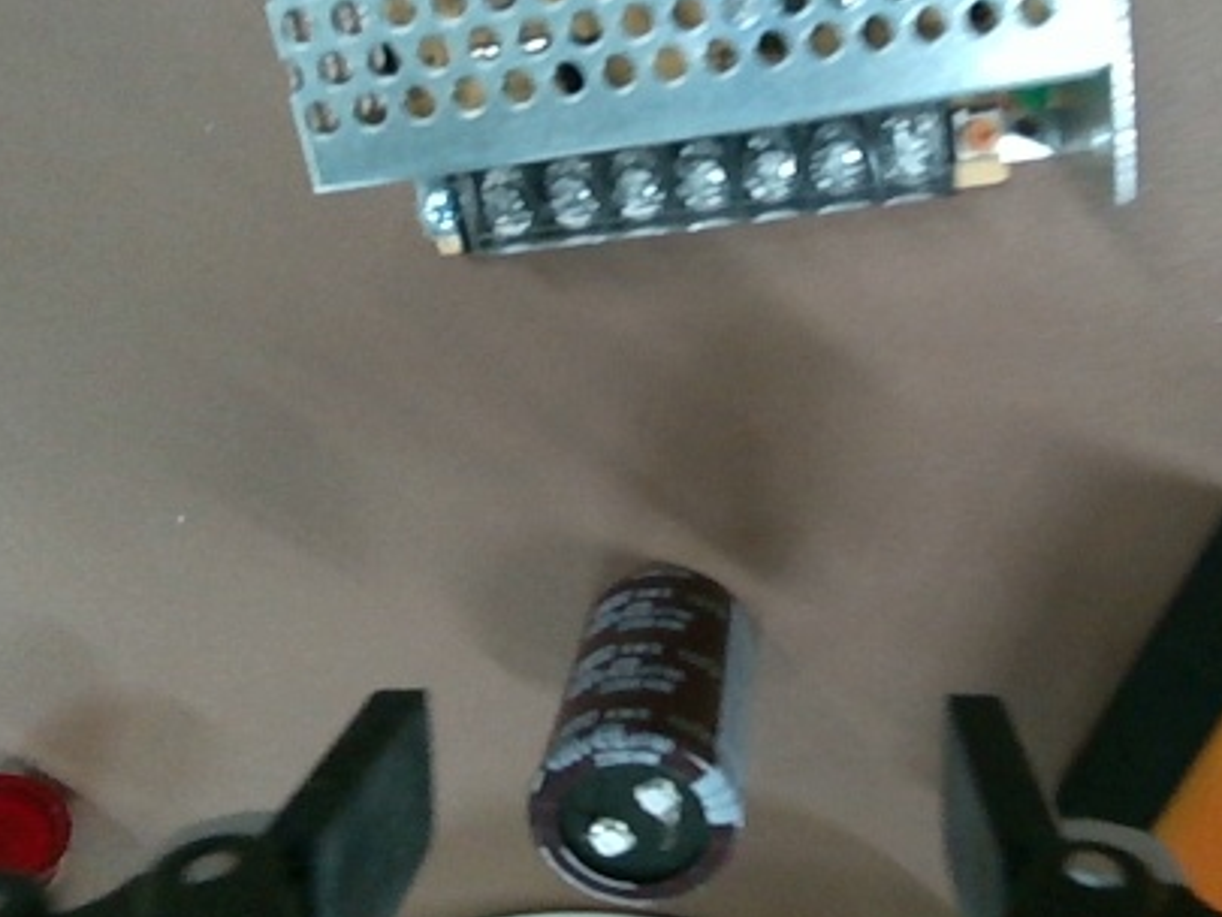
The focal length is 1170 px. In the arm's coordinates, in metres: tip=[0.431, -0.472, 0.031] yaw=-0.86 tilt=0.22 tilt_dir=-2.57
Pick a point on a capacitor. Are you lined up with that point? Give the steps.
Capacitor: at (650, 734)
Spot straight below the gripper: (684, 786)
Error right in the image ≈ -0.004 m
Error up in the image ≈ 0.012 m
Image right, in the arm's axes = (cos(yaw), sin(yaw)) = (cos(-0.86), sin(-0.86)) = (0.652, -0.758)
Image up, in the arm's axes = (-sin(yaw), cos(yaw)) = (0.758, 0.652)
Move = error right × image right + error up × image up = -0.004 × (0.652, -0.758) + 0.012 × (0.758, 0.652) = (0.006, 0.011) m
New position = tip + move = (0.431, -0.472) + (0.006, 0.011) = (0.437, -0.461) m
Length of the move = √(0.006² + 0.011²) = 0.013 m
Lined up (within 0.02 m)? 0.013 < 0.02, so yes
